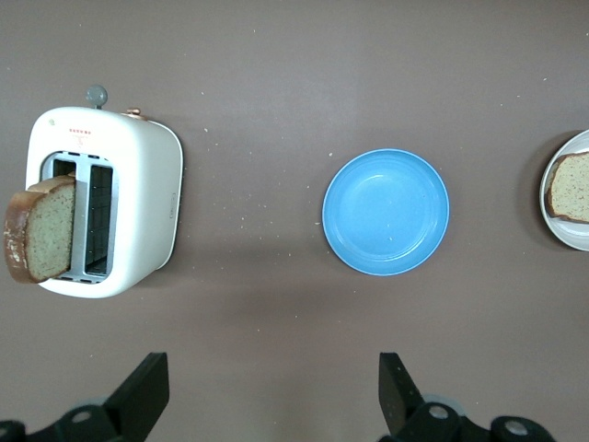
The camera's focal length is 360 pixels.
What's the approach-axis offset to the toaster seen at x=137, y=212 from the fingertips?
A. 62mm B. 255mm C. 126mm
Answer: B. 255mm
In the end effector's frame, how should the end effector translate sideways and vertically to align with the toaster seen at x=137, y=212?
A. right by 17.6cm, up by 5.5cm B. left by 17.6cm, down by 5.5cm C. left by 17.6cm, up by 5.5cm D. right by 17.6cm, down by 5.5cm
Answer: C. left by 17.6cm, up by 5.5cm
